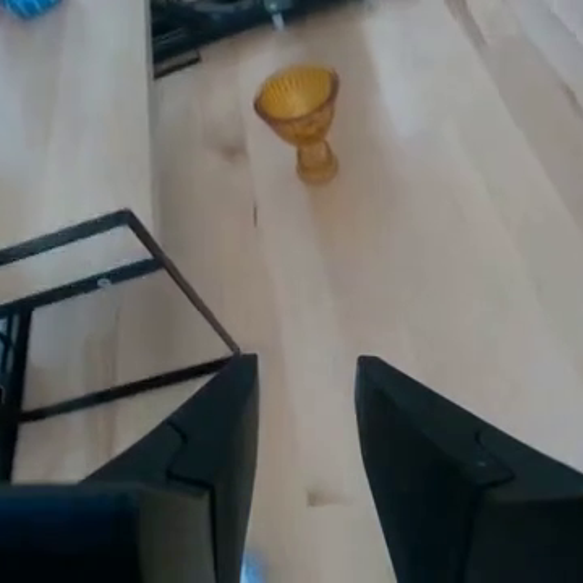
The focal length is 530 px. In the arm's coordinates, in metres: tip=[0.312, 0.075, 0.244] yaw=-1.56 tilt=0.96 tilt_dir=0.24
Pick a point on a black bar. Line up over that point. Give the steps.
Black bar: pixel (180, 374)
Spot straight below the gripper: (412, 536)
Offset right in the picture: about -0.163 m
Offset up in the picture: about 0.123 m
Picture right, in the arm's axes = (cos(yaw), sin(yaw)) = (cos(-1.56), sin(-1.56)) = (0.011, -1.000)
Picture up, in the arm's axes = (-sin(yaw), cos(yaw)) = (1.000, 0.011)
Move = offset right * picture right + offset up * picture up = -0.163 * (0.011, -1.000) + 0.123 * (1.000, 0.011) = (0.121, 0.164) m
New position = tip + move = (0.312, 0.075) + (0.121, 0.164) = (0.433, 0.239) m
Distance to move = sqrt(0.121^2 + 0.164^2) = 0.204 m
Already lined up (within 0.02 m)? 0.204 >= 0.02, so no
